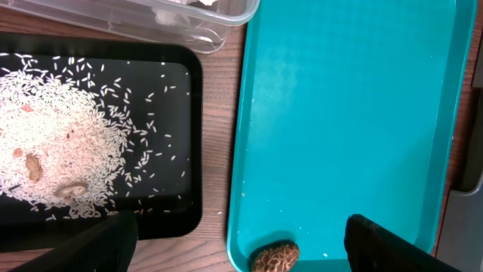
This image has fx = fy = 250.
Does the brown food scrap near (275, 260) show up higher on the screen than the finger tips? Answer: no
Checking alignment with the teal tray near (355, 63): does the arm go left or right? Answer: right
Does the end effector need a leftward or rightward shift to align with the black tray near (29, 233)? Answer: left
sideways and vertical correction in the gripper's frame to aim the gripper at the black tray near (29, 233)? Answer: 21.1 centimeters left; 12.0 centimeters down
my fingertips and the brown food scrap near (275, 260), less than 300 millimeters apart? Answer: yes
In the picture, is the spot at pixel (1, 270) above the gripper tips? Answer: no
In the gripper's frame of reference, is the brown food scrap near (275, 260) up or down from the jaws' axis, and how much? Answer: 17.9 centimeters down
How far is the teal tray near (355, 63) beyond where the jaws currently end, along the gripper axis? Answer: approximately 24.6 centimeters
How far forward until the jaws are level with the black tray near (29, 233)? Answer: approximately 10.3 centimeters
